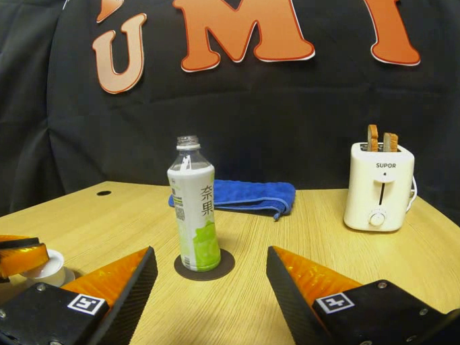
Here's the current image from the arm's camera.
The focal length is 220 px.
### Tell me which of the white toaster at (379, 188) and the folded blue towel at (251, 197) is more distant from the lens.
The folded blue towel.

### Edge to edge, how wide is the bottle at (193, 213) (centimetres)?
About 4.7 centimetres.

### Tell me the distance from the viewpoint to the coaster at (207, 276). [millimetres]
About 252 millimetres.

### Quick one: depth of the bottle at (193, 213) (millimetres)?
About 241 millimetres.

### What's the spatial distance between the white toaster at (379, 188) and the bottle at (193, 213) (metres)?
About 0.284 metres.

